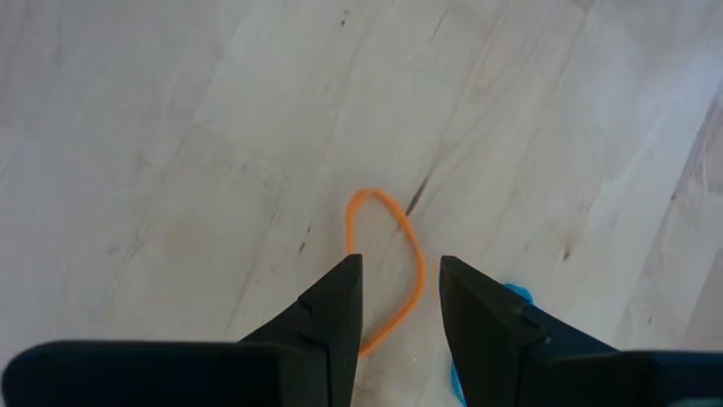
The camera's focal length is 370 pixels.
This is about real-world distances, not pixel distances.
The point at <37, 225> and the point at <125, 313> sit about 1.8 in from each other.
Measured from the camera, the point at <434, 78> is 6.6 in away.
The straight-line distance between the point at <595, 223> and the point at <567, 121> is 2.2 in.
